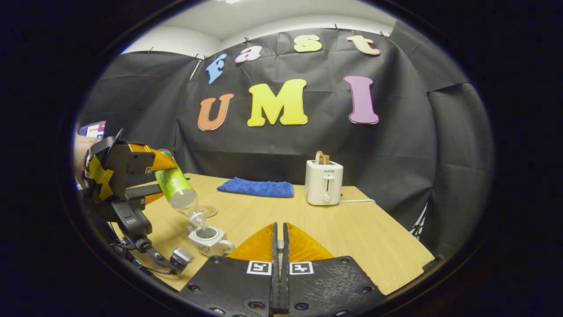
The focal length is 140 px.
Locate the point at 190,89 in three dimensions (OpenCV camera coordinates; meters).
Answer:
(-0.863, -0.764, 0.912)

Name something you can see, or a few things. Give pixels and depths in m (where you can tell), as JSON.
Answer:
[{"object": "folded blue cloth", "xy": [256, 188], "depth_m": 0.616}, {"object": "bottle", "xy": [176, 185]}, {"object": "white toaster", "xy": [324, 181], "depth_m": 0.462}, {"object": "teapot lid", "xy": [280, 243]}]

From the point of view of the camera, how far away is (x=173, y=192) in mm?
174

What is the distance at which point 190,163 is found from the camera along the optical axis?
91.2 centimetres

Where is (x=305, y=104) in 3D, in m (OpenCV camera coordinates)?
(0.117, -0.339, 0.666)

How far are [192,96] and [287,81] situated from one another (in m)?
0.859

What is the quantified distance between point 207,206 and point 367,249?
493mm

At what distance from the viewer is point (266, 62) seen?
713 mm

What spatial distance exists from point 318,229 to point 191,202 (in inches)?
12.20

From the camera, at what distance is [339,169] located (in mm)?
452

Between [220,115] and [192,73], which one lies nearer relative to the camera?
[220,115]

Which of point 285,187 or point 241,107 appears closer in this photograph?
point 285,187

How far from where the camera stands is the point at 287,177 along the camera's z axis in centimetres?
74.1

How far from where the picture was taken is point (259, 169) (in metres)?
0.774

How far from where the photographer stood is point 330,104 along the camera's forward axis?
0.617 metres

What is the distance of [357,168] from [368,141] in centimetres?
16.6

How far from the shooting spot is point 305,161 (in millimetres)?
701

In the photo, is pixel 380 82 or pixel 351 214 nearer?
pixel 351 214
